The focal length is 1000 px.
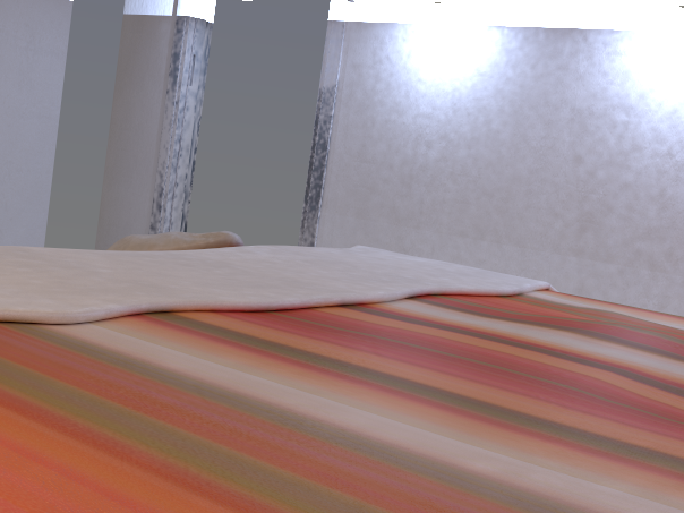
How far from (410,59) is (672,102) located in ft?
3.55

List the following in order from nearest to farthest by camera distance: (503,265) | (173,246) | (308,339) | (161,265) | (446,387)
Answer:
(446,387) → (308,339) → (161,265) → (173,246) → (503,265)

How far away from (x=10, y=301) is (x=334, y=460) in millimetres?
559

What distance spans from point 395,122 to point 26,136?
1830 millimetres

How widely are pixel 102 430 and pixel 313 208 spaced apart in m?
3.57

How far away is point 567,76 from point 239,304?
102 inches

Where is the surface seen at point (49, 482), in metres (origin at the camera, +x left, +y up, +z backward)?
(0.23, -0.18, -0.78)

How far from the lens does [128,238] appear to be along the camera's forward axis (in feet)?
7.32

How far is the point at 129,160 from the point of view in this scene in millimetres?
5065

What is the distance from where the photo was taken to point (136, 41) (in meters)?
5.04

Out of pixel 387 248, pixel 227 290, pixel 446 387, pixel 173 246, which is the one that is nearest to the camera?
pixel 446 387

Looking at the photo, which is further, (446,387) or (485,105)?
(485,105)

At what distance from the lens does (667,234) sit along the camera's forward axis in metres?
3.52

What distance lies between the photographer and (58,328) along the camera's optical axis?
1.16 m

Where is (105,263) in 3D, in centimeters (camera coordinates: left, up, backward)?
(39, -1, -162)

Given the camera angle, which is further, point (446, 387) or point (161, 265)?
point (161, 265)

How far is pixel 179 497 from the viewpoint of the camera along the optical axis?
2.43 feet

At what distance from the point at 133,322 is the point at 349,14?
3.24 m

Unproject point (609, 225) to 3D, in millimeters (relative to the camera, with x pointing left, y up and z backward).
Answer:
(-953, 111, -3633)

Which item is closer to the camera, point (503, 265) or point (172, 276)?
point (172, 276)

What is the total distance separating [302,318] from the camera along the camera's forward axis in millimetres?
1458

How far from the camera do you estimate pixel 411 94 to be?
13.5 feet

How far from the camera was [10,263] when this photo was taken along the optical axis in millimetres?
1485
